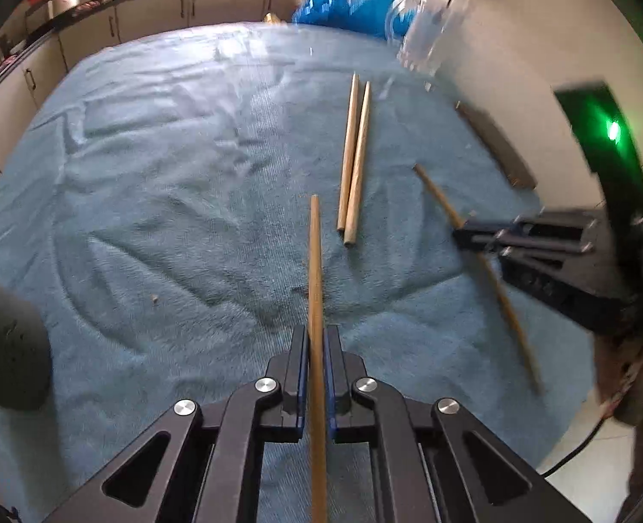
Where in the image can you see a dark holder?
(6,343)

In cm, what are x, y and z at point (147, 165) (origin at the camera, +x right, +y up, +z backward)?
(-12.7, 7.1, -15.3)

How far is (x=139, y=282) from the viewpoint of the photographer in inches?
4.78

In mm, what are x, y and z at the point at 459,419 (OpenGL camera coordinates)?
(40, -46, -58)

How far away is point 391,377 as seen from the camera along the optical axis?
0.438 ft

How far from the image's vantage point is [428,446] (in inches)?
2.37

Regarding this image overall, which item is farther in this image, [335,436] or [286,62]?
[286,62]

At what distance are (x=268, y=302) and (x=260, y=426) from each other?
3.04 inches

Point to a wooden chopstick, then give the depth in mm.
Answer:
(315,252), 147 mm

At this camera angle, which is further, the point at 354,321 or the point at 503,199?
the point at 503,199

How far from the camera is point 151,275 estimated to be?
0.411 ft

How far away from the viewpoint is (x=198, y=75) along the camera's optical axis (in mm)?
213

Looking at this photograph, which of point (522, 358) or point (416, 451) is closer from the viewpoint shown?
point (416, 451)

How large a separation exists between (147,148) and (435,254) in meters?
0.235

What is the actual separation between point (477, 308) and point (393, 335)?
77 mm

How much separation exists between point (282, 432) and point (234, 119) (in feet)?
0.719

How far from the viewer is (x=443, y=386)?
13.7cm

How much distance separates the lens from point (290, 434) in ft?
0.217

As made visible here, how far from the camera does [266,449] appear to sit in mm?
103
